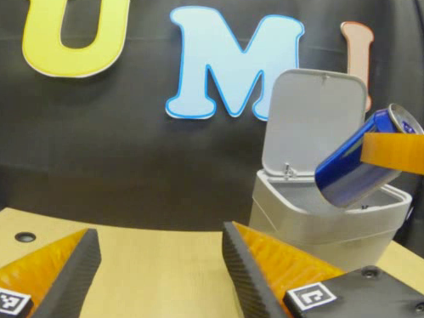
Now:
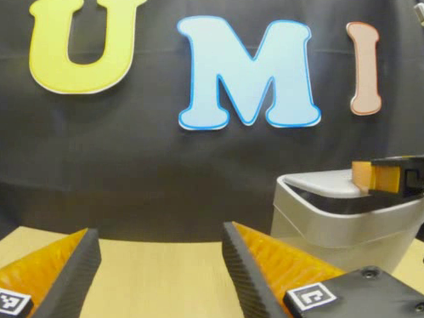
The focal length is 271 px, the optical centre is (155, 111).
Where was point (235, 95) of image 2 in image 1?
[223, 86]
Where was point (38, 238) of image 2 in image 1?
[26, 222]
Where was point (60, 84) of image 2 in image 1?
[52, 67]
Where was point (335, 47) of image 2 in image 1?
[328, 45]
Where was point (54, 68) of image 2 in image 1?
[47, 51]
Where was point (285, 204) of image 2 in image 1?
[263, 199]
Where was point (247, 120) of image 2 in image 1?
[234, 111]
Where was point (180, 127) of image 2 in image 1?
[167, 114]
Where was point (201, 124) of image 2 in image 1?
[188, 113]
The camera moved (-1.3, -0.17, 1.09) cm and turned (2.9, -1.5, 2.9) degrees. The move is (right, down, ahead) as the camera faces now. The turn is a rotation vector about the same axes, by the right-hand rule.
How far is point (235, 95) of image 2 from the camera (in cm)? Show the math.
Match in image 1: (223, 86)
Lens distortion: small
Without the rotation = (223, 86) rotated by (-2.9, 1.5, -2.9) degrees = (229, 96)
Shift in x = 229 - 235 = -6 px, too small to triangulate
Depth ~ 69.7 cm
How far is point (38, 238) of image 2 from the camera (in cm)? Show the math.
Match in image 1: (26, 222)
Lens distortion: too large to triangulate
Depth ~ 69.7 cm
